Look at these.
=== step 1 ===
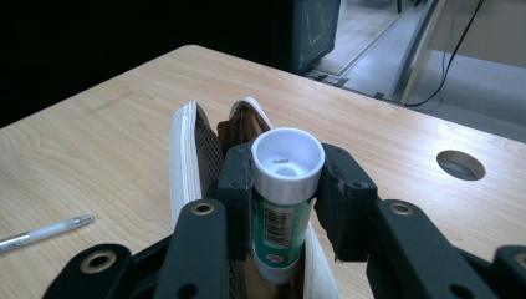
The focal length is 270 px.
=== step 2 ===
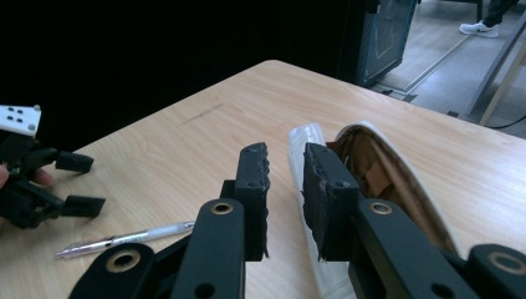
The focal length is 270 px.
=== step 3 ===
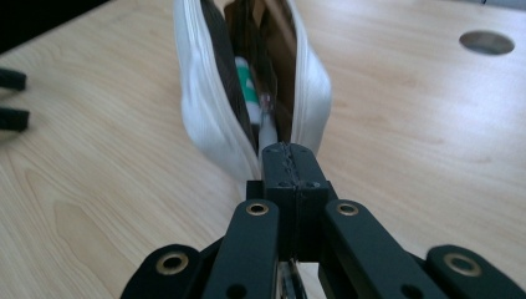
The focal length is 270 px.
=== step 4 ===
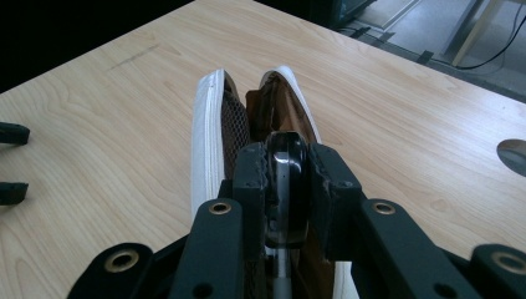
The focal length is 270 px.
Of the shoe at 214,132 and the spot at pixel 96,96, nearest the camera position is the shoe at 214,132.
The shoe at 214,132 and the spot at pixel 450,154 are 9.7 in apart.
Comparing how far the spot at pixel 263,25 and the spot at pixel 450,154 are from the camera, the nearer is the spot at pixel 450,154.
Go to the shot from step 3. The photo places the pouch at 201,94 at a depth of 5.1 in.
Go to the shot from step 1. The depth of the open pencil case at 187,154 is 7.0 in.
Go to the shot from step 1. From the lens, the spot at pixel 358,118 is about 15.2 in away.
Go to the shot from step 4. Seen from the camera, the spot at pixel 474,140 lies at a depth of 11.1 in.
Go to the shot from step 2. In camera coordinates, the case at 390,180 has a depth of 7.8 in.
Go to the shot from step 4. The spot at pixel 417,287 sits 1.9 in from the camera.
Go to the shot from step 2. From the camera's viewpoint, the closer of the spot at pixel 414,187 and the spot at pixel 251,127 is the spot at pixel 414,187.
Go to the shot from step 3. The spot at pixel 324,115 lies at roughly 5.2 in from the camera.
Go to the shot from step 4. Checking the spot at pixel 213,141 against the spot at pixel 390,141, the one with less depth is the spot at pixel 213,141.
